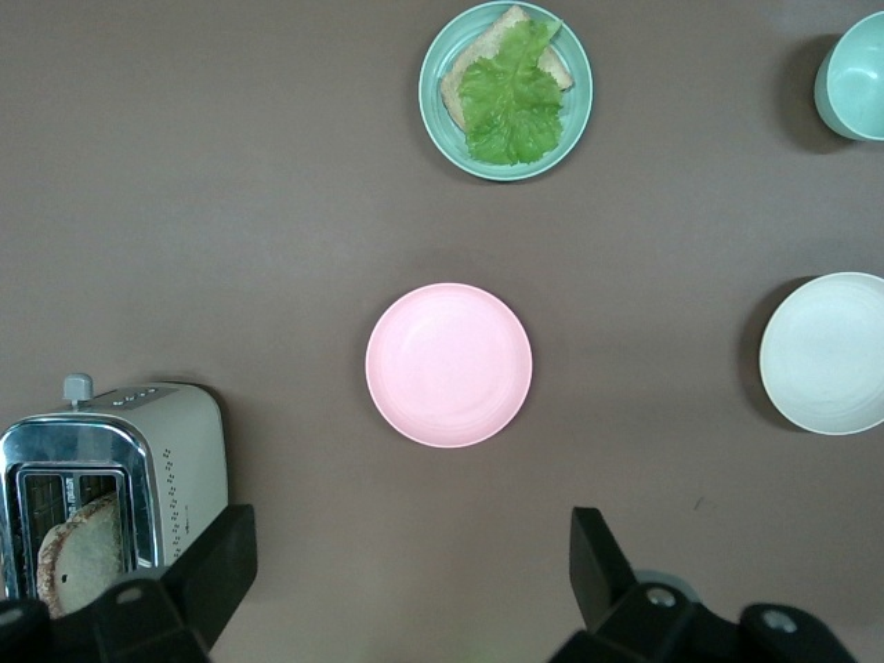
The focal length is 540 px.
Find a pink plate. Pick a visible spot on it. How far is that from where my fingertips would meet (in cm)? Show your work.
Where the fingertips would meet: pixel (412, 539), depth ~ 16.4 cm
Pink plate: pixel (449, 351), depth ~ 65.9 cm
Ahead = object depth - fingertip depth = 65.9 - 16.4 = 49.5 cm
Right of the fingertips ~ 1.4 cm
Down from the fingertips ~ -4.5 cm
Straight-line distance = sqrt(ahead**2 + right**2 + down**2) = sqrt(49.5**2 + 1.4**2 + (-4.5)**2) = 49.7 cm
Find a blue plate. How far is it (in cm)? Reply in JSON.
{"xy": [471, 24], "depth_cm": 60.9}
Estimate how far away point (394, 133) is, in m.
0.636
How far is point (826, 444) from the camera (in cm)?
67.3
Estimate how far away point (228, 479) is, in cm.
68.2
